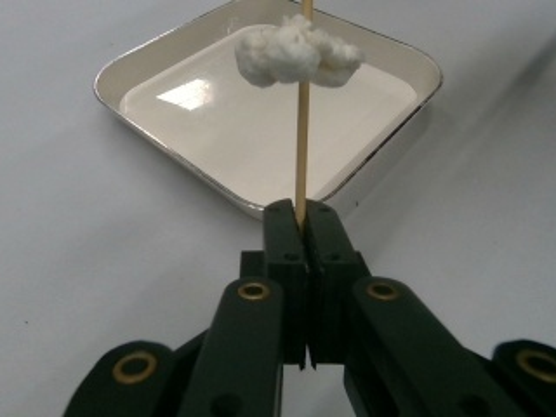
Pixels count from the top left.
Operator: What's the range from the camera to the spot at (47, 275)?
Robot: around 14.8 cm
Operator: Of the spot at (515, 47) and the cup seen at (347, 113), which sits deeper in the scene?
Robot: not in the image
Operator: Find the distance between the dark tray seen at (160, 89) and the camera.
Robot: not in the image
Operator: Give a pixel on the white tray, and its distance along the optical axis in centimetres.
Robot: (150, 61), 22.2 cm
